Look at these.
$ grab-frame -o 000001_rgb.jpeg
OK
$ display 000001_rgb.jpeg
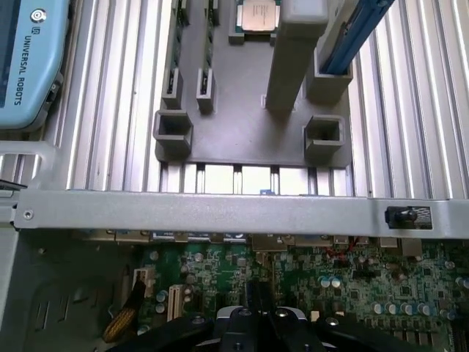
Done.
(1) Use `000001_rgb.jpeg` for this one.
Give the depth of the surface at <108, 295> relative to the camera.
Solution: The scene depth at the surface at <108, 295> is 21.7 cm.
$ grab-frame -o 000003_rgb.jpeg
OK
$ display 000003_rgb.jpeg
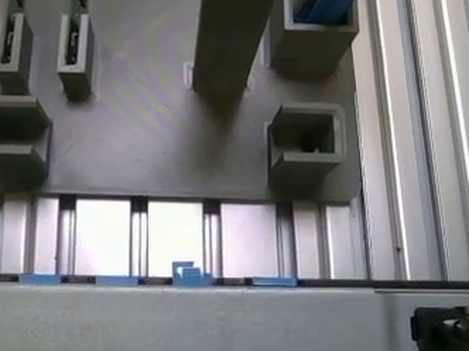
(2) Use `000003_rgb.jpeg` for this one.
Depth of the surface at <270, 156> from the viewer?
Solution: From the lens, the surface at <270, 156> is about 30.3 cm away.
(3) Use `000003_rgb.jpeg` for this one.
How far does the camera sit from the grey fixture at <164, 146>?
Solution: Along the camera's viewing axis, the grey fixture at <164, 146> is 30.5 cm out.
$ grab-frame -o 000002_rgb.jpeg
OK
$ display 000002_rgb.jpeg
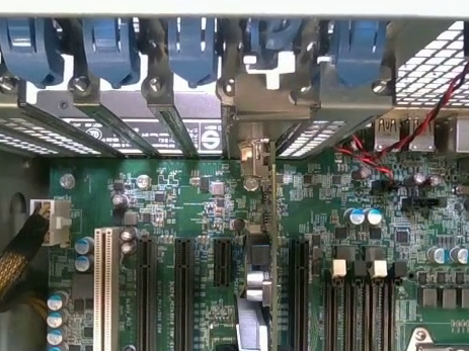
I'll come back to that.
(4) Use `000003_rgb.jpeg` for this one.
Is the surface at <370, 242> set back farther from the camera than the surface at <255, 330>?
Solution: yes
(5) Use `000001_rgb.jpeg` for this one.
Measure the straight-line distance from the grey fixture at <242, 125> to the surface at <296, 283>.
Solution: Measured point to point, the grey fixture at <242, 125> and the surface at <296, 283> are 16.8 cm apart.
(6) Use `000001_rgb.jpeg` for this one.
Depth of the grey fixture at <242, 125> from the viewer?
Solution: In camera coordinates, the grey fixture at <242, 125> has a depth of 31.3 cm.
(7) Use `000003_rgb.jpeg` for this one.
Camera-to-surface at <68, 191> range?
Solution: The estimated depth of the surface at <68, 191> from the camera is 29.1 cm.
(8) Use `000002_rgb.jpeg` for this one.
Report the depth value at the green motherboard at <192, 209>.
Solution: The green motherboard at <192, 209> appears at a camera distance of 21.7 cm.
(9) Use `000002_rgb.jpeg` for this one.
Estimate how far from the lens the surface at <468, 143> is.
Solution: The camera sees the surface at <468, 143> at a depth of 19.5 cm.
